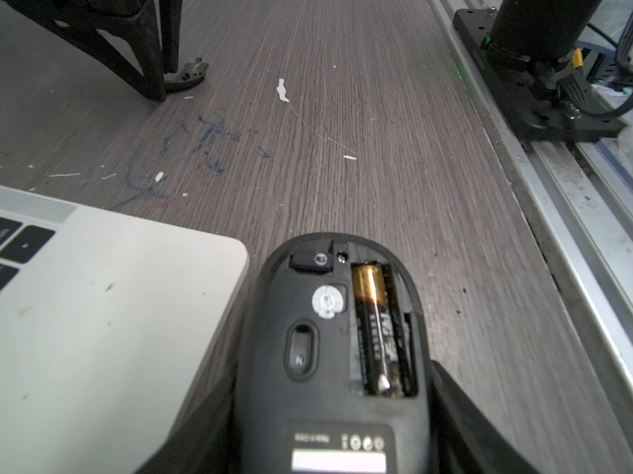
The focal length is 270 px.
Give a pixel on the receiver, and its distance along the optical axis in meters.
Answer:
(185, 76), 0.210 meters

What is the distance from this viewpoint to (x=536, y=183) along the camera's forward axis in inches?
5.95

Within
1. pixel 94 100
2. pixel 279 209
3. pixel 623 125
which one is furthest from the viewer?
pixel 94 100

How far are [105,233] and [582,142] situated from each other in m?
0.29

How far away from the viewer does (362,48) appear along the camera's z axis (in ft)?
0.81

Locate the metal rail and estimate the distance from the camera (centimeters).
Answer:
(558,206), 14.3 centimeters

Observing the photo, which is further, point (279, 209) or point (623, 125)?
point (623, 125)

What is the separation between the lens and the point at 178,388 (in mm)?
96

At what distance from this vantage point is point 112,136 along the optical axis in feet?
0.58

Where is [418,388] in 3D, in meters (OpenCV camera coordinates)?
(0.029, 0.040, 0.074)

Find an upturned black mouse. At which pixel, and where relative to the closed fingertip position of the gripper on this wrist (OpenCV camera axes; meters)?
(333, 348), offset (0.000, -0.017, -0.020)

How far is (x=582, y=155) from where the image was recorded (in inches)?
6.47

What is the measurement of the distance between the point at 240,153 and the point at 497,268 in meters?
0.16

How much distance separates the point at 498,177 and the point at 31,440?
9.15 inches

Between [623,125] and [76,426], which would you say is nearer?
[76,426]

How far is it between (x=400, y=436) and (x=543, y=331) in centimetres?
8.6

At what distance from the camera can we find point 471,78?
0.21 m

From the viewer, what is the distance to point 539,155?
166 millimetres

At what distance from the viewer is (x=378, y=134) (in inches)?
7.03

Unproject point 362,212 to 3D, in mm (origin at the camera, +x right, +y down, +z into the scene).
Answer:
(26, -13, 143)
